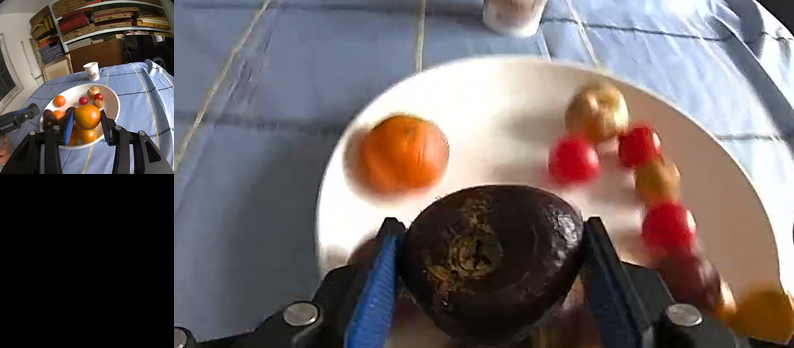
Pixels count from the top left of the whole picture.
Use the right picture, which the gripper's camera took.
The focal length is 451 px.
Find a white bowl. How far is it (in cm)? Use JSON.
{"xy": [498, 91], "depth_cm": 30.3}
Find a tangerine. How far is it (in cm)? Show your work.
Location: (403, 153)
Edges: (348, 164), (449, 146)
Span in pixels = √((449 - 348)² + (164 - 146)²) = 103 px
True span ≈ 5.5 cm
Distance from the camera = focal length · true span / span in pixels = 451 · 5.5 / 103 = 24.1 cm
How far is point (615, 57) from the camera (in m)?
0.41
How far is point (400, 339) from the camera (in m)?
0.16
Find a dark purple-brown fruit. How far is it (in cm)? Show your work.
Location: (494, 259)
Edges: (438, 200), (551, 314)
Span in pixels = √((551 - 438)² + (314 - 200)²) = 161 px
True span ≈ 4.1 cm
Distance from the camera = focal length · true span / span in pixels = 451 · 4.1 / 161 = 11.5 cm
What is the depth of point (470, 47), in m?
0.38
